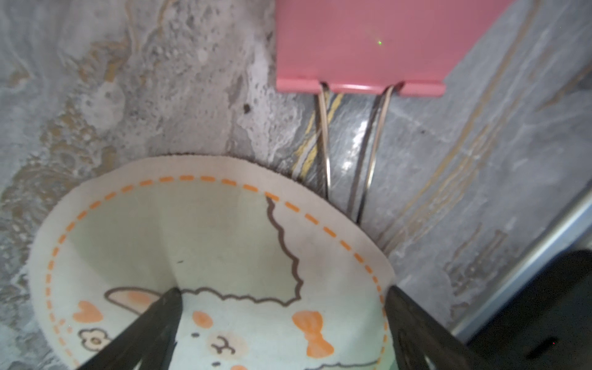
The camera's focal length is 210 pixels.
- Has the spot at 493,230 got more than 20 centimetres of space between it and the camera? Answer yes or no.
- No
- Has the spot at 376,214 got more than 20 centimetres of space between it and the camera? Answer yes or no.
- No
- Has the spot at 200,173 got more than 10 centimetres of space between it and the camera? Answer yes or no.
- No
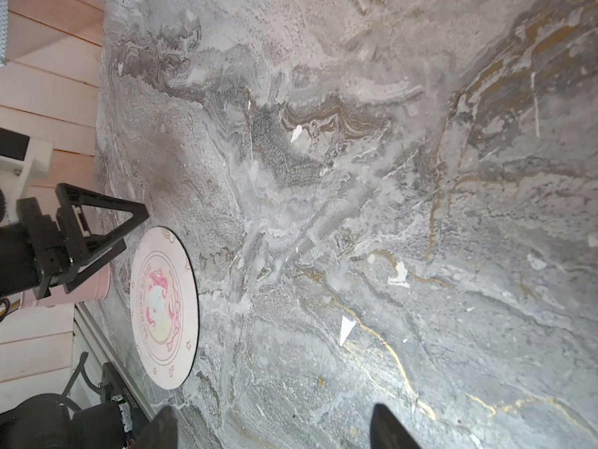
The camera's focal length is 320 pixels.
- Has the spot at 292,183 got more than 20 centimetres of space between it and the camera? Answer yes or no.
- Yes
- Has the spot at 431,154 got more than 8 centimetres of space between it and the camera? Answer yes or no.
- Yes
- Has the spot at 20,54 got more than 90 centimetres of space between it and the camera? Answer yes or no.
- No
